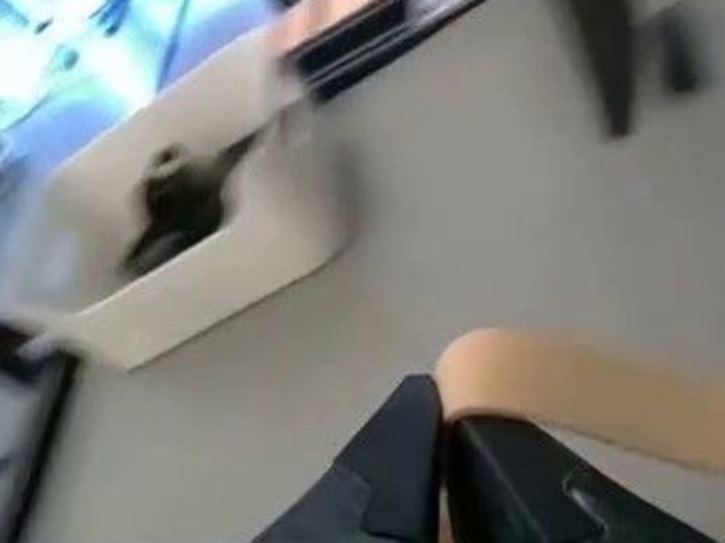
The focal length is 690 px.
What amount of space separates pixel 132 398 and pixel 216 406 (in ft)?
0.248

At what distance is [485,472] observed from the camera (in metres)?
0.076

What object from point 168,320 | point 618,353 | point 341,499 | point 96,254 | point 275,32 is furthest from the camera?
point 275,32

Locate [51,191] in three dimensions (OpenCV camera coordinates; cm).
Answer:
(-20.9, -5.4, 46.6)

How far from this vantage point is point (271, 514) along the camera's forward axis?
297 millimetres

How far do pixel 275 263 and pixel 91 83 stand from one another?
358.1 centimetres

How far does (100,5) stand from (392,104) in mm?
4212

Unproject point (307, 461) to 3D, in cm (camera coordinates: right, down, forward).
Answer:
(-2.4, 8.5, 30.2)

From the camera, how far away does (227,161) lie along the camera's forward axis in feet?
1.372

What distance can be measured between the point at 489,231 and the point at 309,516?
0.270 meters

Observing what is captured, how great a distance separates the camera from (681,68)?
31.0cm

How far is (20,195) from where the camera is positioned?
3250 millimetres

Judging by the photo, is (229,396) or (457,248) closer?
(457,248)

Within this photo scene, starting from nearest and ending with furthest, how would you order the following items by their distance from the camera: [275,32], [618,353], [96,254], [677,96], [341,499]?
1. [341,499]
2. [618,353]
3. [677,96]
4. [96,254]
5. [275,32]

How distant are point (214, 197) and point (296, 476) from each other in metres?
0.176

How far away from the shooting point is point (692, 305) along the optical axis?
244mm

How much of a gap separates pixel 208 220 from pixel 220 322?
0.194 feet

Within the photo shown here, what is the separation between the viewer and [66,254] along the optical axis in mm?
453

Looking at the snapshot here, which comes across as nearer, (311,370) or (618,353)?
(618,353)

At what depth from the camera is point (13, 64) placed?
3.935m

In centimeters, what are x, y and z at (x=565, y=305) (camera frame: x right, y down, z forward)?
(8.2, 1.4, 27.5)

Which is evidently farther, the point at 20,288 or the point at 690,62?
the point at 20,288

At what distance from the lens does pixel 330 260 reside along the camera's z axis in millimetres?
376
